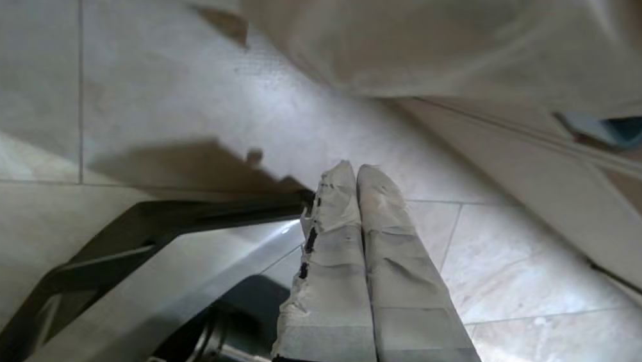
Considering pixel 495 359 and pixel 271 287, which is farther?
pixel 495 359

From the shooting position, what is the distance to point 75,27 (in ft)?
1.80

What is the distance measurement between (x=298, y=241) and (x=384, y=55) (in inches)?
9.09

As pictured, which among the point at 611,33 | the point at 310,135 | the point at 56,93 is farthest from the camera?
the point at 310,135

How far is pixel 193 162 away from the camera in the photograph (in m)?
0.67

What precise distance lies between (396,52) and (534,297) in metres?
1.06

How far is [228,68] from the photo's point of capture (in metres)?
0.64

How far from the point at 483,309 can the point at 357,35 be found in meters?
0.97

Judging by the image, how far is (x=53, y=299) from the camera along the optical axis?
439 mm

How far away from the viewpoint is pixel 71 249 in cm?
64.6

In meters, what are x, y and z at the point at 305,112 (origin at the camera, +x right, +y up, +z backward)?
(-0.025, 0.115, -0.708)

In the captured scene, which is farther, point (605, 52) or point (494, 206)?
point (494, 206)

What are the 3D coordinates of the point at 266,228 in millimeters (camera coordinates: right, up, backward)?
(-60, -54, -465)

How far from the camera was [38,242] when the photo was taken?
0.62 metres

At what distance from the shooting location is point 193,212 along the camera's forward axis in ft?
1.57

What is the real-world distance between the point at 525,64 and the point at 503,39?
23 millimetres

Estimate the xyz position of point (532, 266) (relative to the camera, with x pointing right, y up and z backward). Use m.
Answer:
(0.557, -0.225, -1.069)

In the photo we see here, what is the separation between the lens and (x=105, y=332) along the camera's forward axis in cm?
43.4

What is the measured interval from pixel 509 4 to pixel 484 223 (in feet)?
2.56

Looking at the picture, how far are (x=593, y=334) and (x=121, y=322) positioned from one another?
146.6 cm

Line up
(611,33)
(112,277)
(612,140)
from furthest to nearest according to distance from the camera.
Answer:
(112,277) → (612,140) → (611,33)

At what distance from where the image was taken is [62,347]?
42.5 centimetres

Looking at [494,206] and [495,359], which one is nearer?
[494,206]
